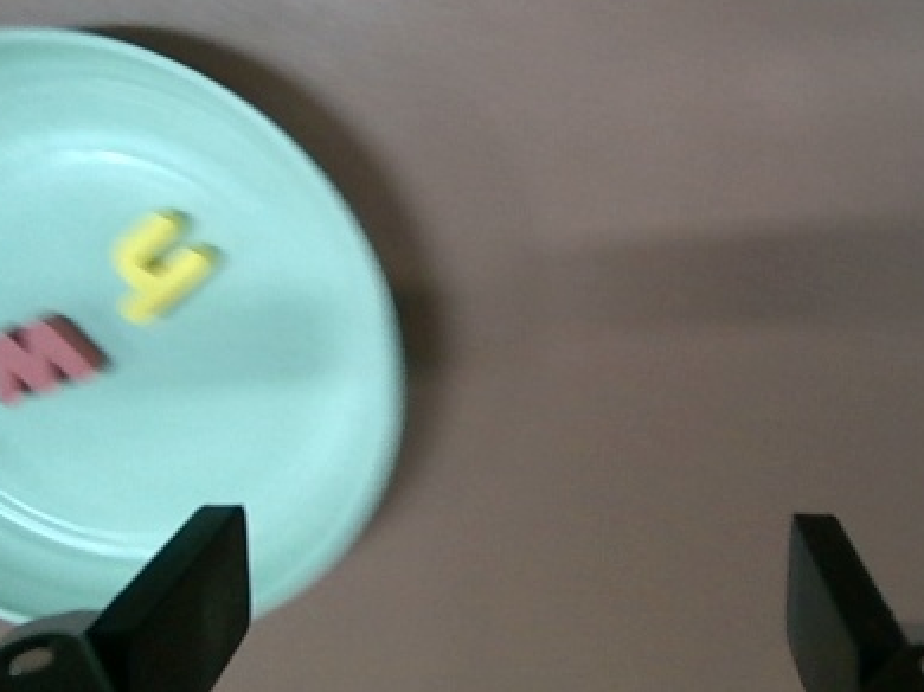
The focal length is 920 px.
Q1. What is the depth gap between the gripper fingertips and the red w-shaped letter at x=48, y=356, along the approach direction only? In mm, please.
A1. 130

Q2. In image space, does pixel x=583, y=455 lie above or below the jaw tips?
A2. above

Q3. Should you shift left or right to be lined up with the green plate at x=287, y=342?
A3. left

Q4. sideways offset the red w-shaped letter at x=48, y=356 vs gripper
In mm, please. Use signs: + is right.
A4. -161

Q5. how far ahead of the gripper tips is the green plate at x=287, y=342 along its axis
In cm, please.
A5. 13.2

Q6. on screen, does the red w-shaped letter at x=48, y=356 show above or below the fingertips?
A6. above

